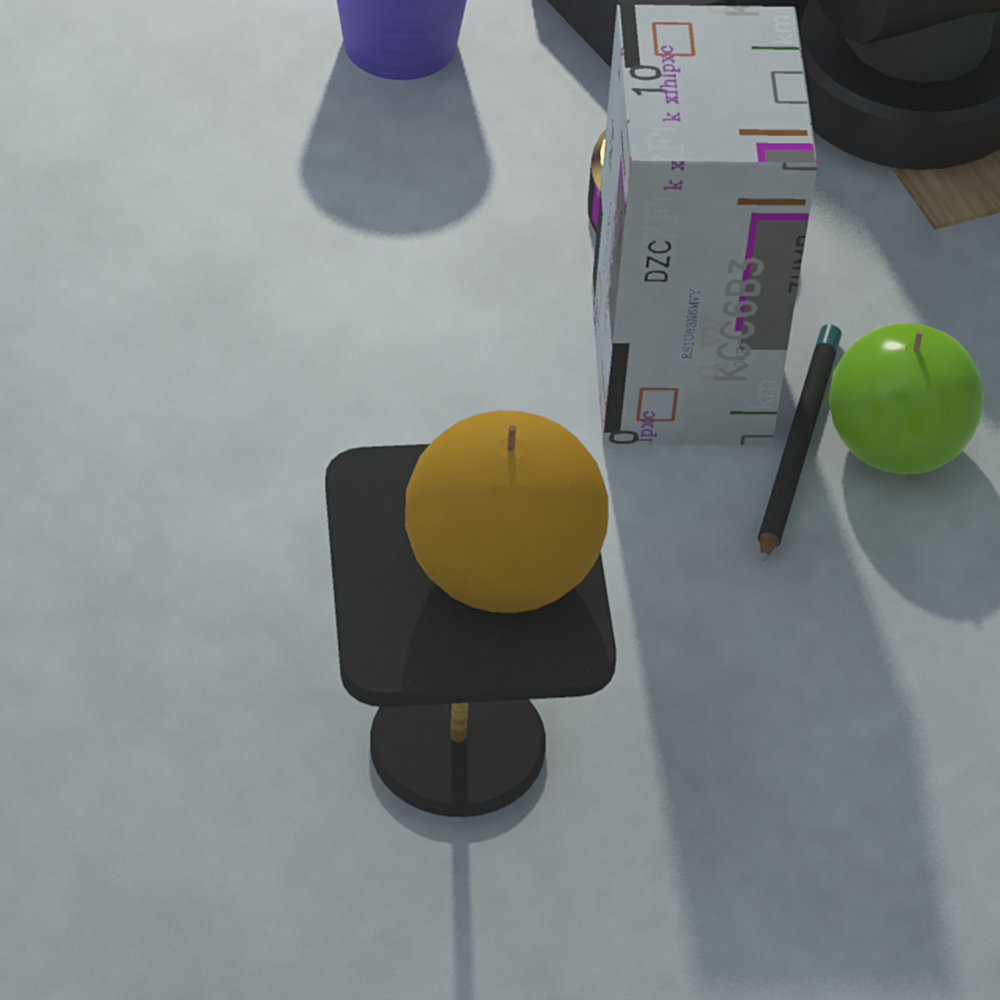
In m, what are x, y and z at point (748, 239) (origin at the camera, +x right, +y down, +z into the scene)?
(0.096, -0.101, 1.192)

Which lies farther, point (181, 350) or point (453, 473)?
point (181, 350)

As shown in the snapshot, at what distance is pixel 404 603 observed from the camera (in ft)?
3.529

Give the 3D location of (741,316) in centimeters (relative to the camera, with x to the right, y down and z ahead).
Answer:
(9.6, -7.3, 122.4)

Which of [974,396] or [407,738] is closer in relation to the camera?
[407,738]

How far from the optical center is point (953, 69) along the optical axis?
137.7 cm

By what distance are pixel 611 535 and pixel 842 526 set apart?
0.311ft

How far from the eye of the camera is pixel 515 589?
104.0 cm

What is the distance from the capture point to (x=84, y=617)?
1.207 m

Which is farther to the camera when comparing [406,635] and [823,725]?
[823,725]

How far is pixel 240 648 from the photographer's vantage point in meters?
1.201

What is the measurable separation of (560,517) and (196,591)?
234 millimetres

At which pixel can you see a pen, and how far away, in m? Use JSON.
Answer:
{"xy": [798, 439], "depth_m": 1.273}

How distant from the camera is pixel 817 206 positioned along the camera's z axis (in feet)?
4.525

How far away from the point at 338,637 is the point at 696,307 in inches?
9.37

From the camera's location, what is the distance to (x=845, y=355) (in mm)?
1259

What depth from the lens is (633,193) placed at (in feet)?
3.843

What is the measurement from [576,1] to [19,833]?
50.8cm
